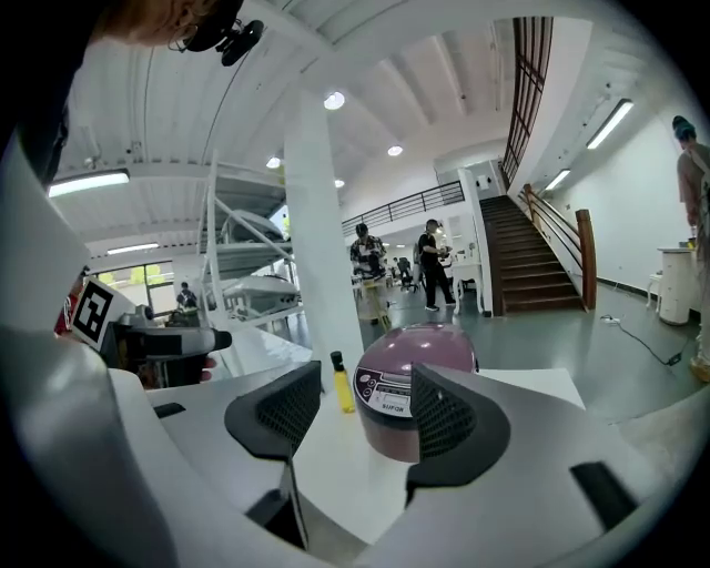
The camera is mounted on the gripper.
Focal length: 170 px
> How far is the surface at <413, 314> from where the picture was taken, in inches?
Approximately 120 inches.
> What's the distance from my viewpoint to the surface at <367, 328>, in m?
It's about 2.59 meters away.
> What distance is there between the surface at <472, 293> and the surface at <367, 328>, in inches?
Roughly 98 inches in a straight line.
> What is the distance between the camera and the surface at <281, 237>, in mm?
1061 millimeters or so.
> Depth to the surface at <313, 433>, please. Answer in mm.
Maybe 377 millimeters.
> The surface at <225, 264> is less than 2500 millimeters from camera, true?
Yes.
